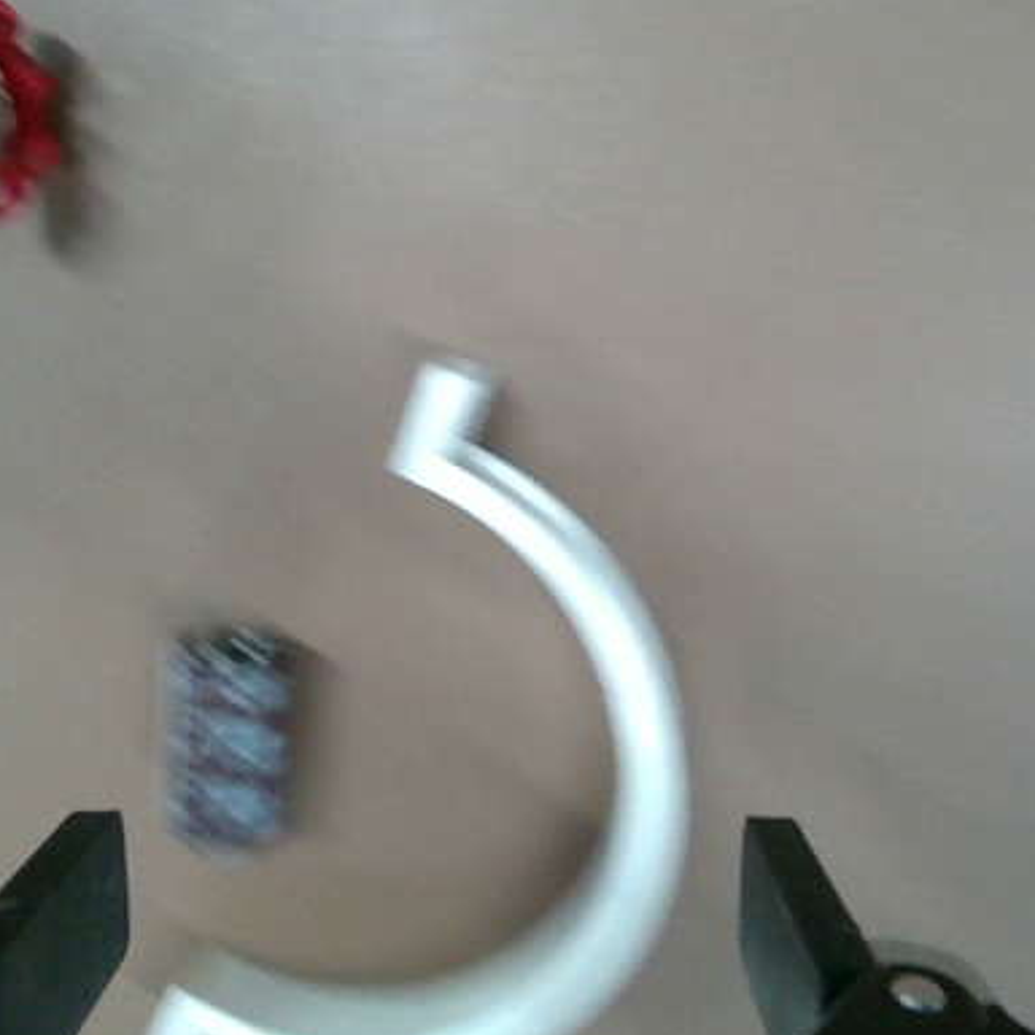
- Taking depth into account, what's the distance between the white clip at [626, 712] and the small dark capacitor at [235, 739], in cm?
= 8.9
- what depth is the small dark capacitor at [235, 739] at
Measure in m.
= 0.239
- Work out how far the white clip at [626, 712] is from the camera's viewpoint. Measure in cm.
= 23.0
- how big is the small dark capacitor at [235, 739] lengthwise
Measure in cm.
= 5.4
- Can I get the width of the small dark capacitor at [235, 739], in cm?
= 3.0
